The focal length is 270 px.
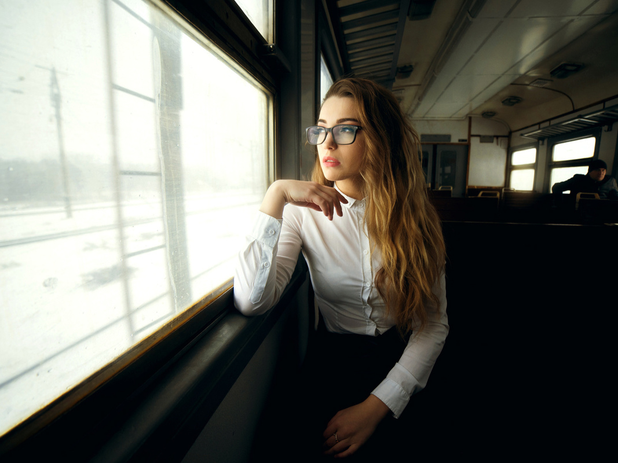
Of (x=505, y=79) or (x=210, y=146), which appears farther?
(x=505, y=79)

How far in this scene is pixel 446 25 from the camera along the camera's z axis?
312 cm

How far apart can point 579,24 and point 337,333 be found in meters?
4.16

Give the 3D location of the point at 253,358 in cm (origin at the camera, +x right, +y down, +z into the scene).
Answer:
(-16, 38, 82)

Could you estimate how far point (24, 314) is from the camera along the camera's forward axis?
34 cm

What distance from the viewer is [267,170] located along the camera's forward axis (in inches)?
46.0

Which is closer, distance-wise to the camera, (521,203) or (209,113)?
(209,113)

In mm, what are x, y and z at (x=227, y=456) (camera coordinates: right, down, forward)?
(-192, 543, 675)

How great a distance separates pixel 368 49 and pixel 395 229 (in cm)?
269

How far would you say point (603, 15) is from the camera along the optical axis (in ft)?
8.14

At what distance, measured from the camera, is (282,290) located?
0.86 meters

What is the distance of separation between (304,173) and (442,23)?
3.22 metres

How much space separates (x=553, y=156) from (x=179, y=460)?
8.66 metres

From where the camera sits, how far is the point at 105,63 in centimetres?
44

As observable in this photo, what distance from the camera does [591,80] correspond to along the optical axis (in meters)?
4.06

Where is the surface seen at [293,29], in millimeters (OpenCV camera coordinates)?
(-57, -861, 1169)

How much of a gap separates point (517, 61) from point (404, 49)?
5.37ft

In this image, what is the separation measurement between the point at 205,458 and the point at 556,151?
28.0 ft

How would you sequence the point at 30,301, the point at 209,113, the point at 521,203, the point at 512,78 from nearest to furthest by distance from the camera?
the point at 30,301 < the point at 209,113 < the point at 521,203 < the point at 512,78

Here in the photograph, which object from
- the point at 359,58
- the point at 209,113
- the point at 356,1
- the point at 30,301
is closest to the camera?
the point at 30,301

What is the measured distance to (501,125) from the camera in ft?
24.7

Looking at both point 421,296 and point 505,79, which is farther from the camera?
point 505,79

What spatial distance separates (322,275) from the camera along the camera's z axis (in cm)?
89
